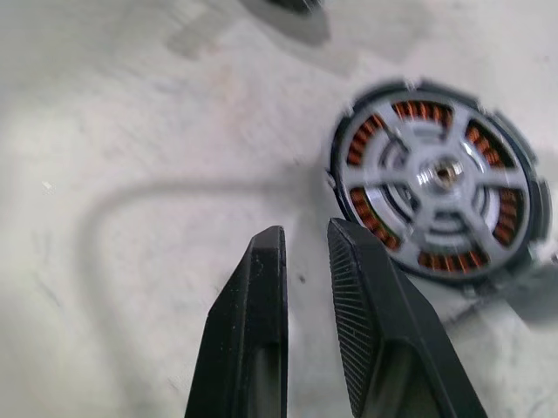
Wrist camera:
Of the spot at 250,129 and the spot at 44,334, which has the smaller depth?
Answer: The spot at 44,334
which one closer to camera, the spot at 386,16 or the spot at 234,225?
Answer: The spot at 234,225
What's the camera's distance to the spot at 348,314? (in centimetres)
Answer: 7.2 cm
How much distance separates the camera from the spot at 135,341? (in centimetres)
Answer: 11.9 cm
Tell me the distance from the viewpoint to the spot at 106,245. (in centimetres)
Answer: 12.8 cm
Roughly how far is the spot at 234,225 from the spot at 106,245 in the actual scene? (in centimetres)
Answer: 4.8 cm
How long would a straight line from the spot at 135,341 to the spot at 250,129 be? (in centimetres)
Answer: 9.7 cm
